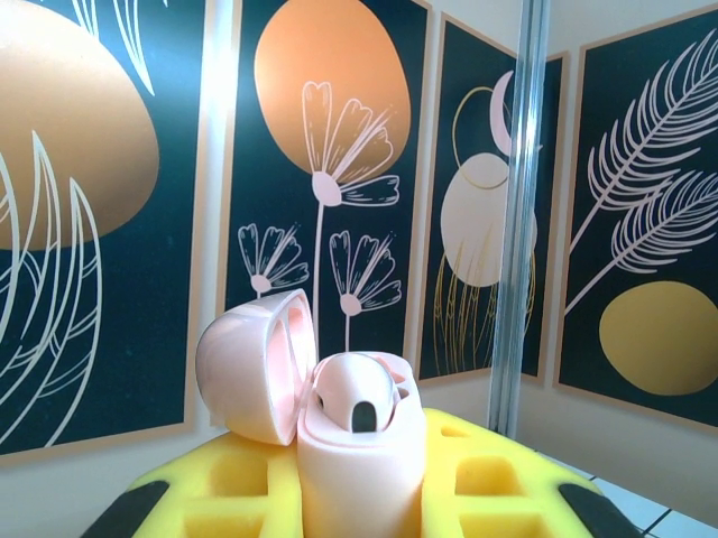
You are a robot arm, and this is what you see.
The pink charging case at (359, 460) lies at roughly 2.3 in from the camera.
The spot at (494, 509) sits 2.2 in from the camera.
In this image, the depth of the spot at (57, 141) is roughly 16.7 in.
